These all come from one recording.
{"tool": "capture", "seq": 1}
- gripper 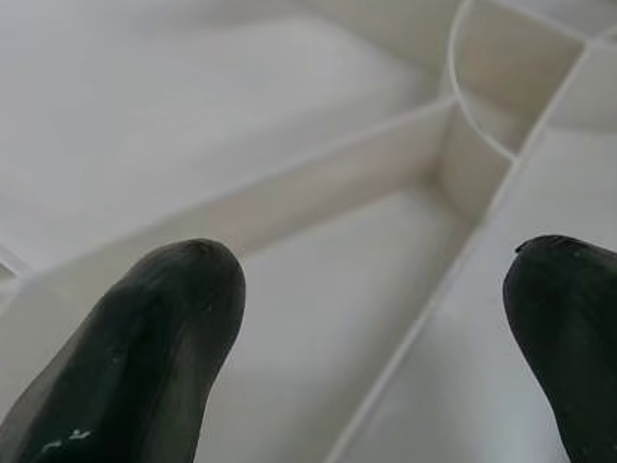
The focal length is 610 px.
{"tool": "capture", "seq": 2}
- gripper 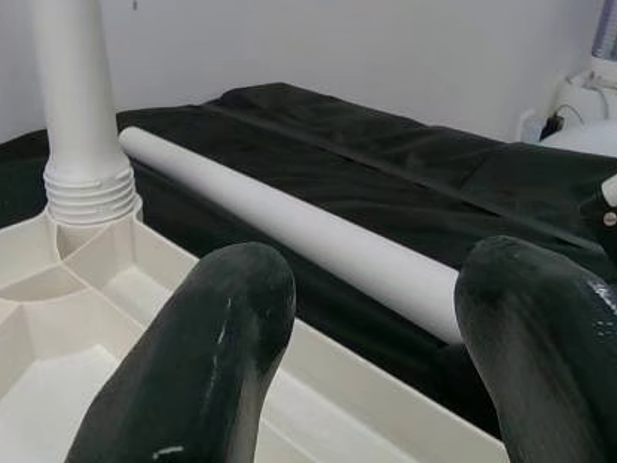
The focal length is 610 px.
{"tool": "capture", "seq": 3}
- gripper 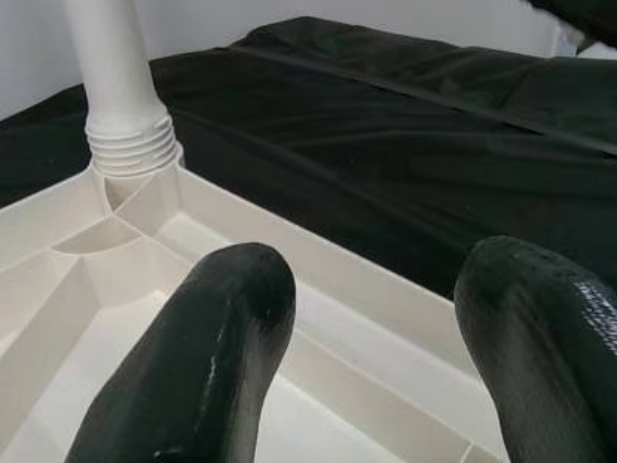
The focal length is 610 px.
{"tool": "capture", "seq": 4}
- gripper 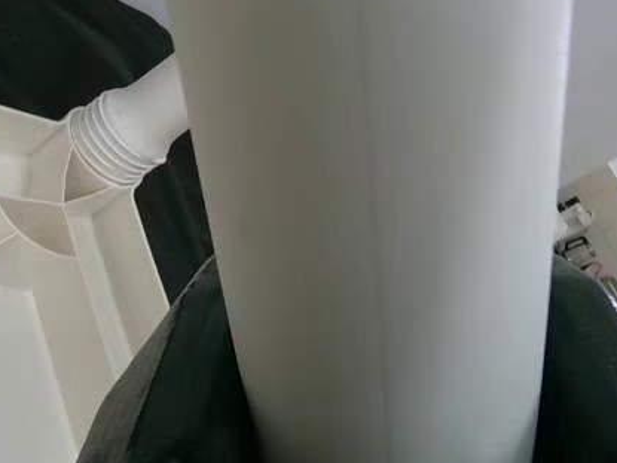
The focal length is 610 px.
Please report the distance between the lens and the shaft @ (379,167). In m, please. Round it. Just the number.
0.05
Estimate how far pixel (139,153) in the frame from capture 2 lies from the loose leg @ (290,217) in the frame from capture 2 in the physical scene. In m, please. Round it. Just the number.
0.19
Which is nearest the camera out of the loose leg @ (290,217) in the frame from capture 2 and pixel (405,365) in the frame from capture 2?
pixel (405,365) in the frame from capture 2
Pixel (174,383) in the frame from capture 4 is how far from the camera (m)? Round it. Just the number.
0.06
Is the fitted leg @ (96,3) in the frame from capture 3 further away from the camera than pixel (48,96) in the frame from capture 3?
No.
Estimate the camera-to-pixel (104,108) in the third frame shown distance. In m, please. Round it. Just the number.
0.34
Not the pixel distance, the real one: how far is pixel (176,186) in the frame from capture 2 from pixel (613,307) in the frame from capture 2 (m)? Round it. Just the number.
0.46
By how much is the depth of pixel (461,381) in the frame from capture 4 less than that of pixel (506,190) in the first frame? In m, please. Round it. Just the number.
0.08
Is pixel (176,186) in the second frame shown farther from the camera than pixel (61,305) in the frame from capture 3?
Yes.
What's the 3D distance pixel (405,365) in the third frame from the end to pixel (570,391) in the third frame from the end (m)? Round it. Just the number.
0.28
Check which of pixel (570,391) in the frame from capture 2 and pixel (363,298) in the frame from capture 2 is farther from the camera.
pixel (363,298) in the frame from capture 2
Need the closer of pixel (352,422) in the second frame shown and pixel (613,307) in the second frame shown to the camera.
pixel (613,307) in the second frame shown
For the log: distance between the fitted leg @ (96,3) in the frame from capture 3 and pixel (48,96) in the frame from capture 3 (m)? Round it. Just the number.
0.30
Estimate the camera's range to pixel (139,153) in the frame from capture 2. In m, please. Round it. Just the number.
0.53
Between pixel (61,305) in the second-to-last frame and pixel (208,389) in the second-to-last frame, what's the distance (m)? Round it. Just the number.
0.27
